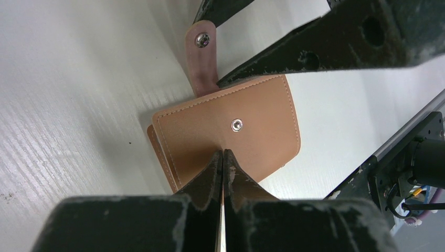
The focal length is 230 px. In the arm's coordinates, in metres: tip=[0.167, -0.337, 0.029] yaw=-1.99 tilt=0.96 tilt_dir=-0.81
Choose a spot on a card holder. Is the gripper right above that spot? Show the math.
Card holder: pixel (257, 130)
Where the gripper would land: (208, 151)
Gap right in the picture ≈ 0.030 m
Gap up in the picture ≈ 0.014 m
Picture right, in the arm's axes = (cos(yaw), sin(yaw)) = (cos(-1.99), sin(-1.99)) = (-0.407, -0.913)
Picture up, in the arm's axes = (-sin(yaw), cos(yaw)) = (0.913, -0.407)
Move = gap right × picture right + gap up × picture up = 0.030 × (-0.407, -0.913) + 0.014 × (0.913, -0.407) = (0.001, -0.033) m
New position = tip + move = (0.167, -0.337) + (0.001, -0.033) = (0.168, -0.370) m
Length of the move = √(0.001² + (-0.033)²) = 0.033 m
Lined up (within 0.02 m)? 0.033 ≥ 0.02, so no
